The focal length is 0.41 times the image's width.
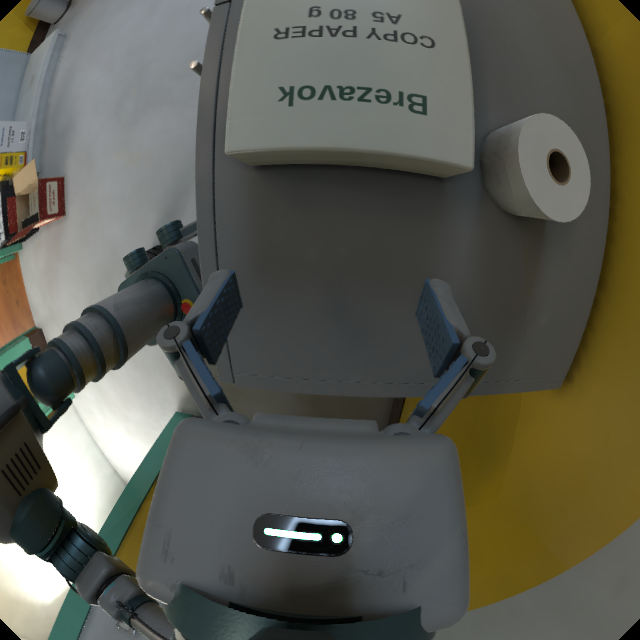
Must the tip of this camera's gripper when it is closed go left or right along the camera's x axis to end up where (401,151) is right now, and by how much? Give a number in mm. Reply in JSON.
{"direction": "right", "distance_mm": 41}

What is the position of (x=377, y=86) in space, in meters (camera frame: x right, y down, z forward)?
(0.033, -0.132, 0.105)

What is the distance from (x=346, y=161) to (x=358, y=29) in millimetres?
96

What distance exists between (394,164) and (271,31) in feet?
0.407

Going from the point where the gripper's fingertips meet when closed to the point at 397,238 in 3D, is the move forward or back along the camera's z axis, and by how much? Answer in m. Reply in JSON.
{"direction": "forward", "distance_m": 0.053}

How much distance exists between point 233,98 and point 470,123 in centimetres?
14.2

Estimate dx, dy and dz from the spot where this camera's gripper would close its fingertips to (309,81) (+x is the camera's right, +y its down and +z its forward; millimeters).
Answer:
(-11, -121, -29)

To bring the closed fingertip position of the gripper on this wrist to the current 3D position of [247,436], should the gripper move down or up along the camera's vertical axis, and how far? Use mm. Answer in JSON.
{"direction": "down", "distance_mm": 41}

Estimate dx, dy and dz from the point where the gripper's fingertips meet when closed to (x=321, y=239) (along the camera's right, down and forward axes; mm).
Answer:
(-3, -46, 58)

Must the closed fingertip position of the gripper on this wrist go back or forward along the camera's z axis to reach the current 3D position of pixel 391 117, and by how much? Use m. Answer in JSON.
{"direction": "back", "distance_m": 0.022}

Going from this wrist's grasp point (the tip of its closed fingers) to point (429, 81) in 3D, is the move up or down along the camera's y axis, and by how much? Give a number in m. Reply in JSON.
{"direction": "up", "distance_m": 0.124}

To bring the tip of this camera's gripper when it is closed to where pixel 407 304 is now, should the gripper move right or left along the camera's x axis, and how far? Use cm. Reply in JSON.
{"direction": "right", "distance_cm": 6.7}

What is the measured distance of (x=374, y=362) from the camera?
23.3cm

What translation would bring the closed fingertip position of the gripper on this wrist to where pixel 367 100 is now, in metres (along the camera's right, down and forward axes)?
(0.022, -0.108, -0.026)

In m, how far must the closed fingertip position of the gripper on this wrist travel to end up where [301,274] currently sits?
0.076

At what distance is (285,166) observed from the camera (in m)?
0.173

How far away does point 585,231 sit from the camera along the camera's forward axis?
0.158 m

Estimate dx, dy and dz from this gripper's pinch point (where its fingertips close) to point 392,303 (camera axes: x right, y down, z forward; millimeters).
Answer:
(55, 2, 74)

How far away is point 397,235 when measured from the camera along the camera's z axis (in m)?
0.188

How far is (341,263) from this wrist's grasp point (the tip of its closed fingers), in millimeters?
72
